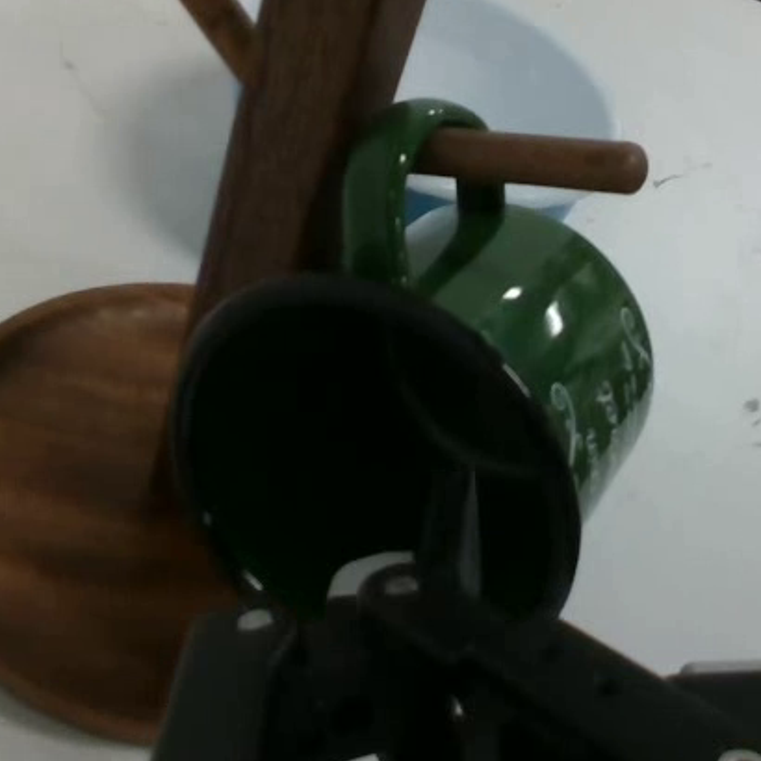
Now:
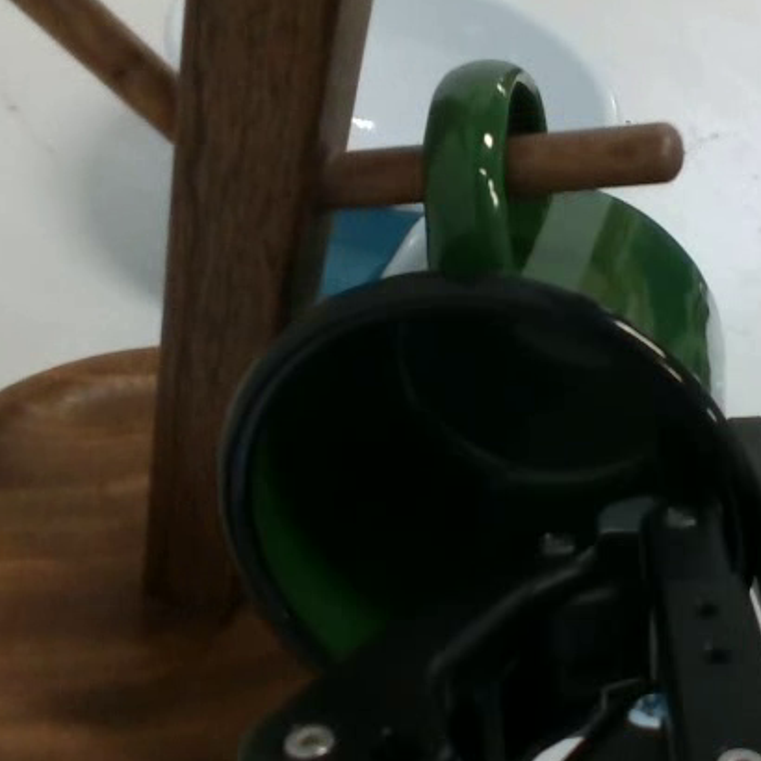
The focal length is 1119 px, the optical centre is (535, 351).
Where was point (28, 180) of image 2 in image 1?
[74, 129]
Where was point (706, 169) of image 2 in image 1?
[695, 194]
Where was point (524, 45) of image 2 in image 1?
[542, 61]
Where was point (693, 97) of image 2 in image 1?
[689, 125]
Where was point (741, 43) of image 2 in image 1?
[739, 81]
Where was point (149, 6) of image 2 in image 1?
out of view
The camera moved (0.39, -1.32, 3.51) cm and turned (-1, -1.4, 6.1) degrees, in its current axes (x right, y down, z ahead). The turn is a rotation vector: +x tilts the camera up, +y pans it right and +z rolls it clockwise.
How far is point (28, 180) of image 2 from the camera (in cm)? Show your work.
Match in image 1: (74, 129)
Lens distortion: small
Without the rotation = (74, 129) rotated by (1, 1.4, -6.1) degrees = (82, 160)
Shift in x = 82 − 28 = 54 px
Pixels from centre = 82 − 535 = -453 px
Depth = (focal length × move right − pixels from centre × move ahead) ÷ shift = (1119 × 0.39 − (-453) × 3.51) ÷ 54 = (436.41 − (-1590.03)) ÷ 54 = 2026.44 ÷ 54 = 37.5 cm
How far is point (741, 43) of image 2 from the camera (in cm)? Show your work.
Match in image 1: (739, 81)
Lens distortion: small
Without the rotation = (739, 81) rotated by (1, 1.4, -6.1) degrees = (737, 37)
Shift in y = 37 − 43 = -6 px, too small to triangulate
Depth by eye ≈ 62.9 cm
